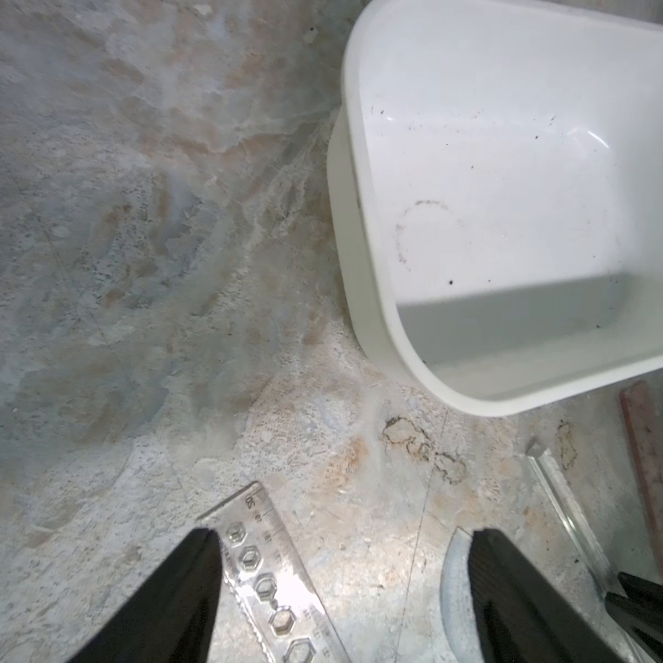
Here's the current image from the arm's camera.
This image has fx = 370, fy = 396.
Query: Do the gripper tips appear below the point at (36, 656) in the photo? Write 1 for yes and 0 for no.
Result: 0
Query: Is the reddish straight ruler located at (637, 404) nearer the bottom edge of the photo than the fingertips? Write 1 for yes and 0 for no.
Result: 0
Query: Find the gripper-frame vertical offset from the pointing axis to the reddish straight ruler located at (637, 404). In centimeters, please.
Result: down by 7.0 centimetres
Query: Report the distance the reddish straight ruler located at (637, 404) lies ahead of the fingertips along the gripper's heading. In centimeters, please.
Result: about 15.2 centimetres
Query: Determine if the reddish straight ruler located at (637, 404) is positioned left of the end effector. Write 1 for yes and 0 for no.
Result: 0
